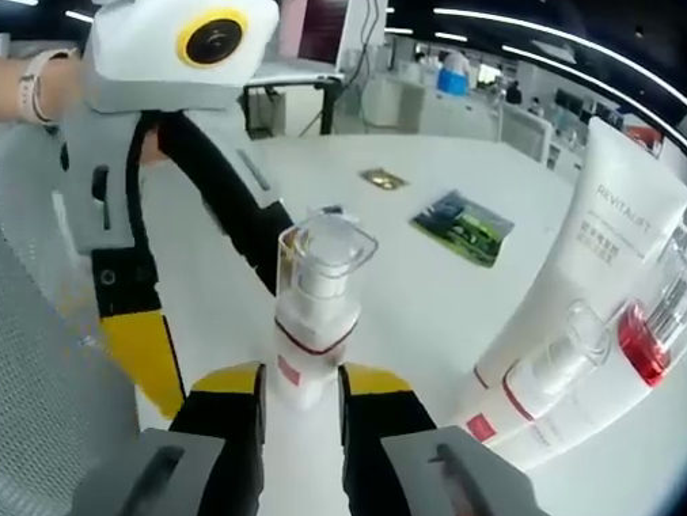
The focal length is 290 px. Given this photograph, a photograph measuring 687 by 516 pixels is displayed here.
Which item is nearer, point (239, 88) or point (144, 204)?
point (239, 88)

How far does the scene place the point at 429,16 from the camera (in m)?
3.572

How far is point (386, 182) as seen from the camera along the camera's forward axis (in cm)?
43.4

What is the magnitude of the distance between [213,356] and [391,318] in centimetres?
14.1

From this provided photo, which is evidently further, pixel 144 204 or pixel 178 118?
pixel 144 204

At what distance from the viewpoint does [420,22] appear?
3691mm

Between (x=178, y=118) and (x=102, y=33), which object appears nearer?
(x=102, y=33)

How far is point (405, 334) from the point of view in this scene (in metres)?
0.221

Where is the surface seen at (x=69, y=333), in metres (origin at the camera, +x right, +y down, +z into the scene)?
(-0.215, 0.068, 0.147)

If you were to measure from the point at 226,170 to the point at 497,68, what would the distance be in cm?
555.7

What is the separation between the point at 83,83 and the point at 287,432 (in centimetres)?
20.4

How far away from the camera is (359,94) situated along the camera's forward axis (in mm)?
3514

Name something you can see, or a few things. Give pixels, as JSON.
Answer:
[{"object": "clear-capped pump bottle", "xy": [312, 299]}]

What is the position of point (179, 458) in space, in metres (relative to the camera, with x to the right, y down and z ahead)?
(-0.034, 0.047, 0.046)

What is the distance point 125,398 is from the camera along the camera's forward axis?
13.4 centimetres

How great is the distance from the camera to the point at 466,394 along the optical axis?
0.549 feet

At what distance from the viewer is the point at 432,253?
0.310 m

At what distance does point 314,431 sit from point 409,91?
3588mm
